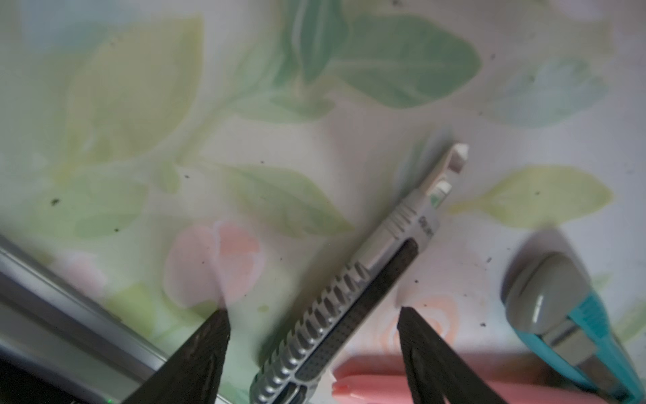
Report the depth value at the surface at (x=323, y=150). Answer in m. 0.070 metres
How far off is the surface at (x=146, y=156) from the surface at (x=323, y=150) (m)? 0.053 metres
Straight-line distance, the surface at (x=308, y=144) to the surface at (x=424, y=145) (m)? 0.037 metres
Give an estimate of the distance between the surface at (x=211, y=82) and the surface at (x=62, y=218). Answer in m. 0.064 metres
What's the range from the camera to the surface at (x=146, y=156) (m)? 0.067 metres
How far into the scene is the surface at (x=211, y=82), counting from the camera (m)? 0.061 metres
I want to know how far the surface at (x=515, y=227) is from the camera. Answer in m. 0.087 metres
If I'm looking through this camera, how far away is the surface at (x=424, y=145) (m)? 0.073 metres
